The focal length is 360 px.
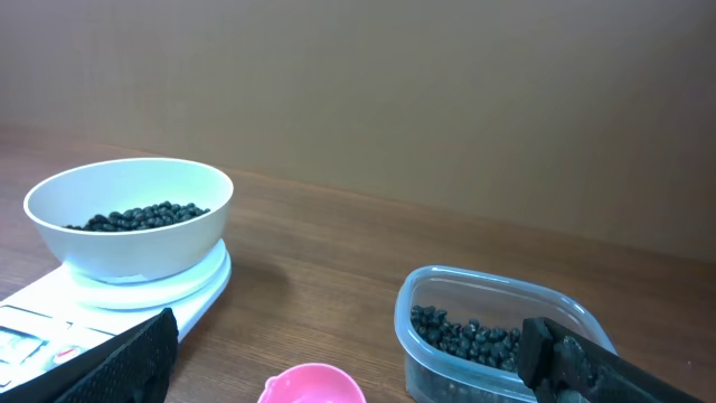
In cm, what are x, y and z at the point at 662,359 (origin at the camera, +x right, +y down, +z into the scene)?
(31.2, 16.1, 36.4)

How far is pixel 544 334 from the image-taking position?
0.287ft

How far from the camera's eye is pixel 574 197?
560mm

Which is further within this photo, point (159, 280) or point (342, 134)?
point (342, 134)

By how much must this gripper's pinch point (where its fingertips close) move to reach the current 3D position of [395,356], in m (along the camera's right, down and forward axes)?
(0.038, 0.107, 0.234)

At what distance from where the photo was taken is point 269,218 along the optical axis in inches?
20.64

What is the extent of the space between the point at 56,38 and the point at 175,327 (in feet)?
2.663

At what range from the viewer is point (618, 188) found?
54.0 centimetres

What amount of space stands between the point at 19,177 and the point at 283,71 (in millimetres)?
436

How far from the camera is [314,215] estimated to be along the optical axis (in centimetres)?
55.1

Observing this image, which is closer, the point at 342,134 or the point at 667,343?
the point at 667,343

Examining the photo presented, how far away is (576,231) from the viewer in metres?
0.581

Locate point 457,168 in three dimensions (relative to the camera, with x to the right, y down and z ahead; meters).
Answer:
(0.165, -0.052, 0.584)

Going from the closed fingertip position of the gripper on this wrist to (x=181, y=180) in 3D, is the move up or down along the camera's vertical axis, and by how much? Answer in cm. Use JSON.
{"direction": "up", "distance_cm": 5.8}

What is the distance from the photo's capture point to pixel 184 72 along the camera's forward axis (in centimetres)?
62.2

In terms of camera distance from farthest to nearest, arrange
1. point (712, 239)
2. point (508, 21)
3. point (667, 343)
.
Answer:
point (712, 239) → point (508, 21) → point (667, 343)

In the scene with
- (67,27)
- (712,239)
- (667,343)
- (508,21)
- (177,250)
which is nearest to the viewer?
(177,250)

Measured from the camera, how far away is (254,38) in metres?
0.572

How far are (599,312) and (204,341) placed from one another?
429 mm

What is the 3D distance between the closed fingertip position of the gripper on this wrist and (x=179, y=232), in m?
0.242

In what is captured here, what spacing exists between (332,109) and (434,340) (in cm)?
41.0

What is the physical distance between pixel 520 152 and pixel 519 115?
5.7 cm

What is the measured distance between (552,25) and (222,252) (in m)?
0.501

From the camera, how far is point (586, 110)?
1.663ft

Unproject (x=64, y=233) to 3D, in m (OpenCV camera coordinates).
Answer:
(-0.215, 0.024, 0.267)

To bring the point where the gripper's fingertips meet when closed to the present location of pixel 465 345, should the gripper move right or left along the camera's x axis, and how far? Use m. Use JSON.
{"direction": "right", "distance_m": 0.088}

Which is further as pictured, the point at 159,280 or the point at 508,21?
the point at 508,21
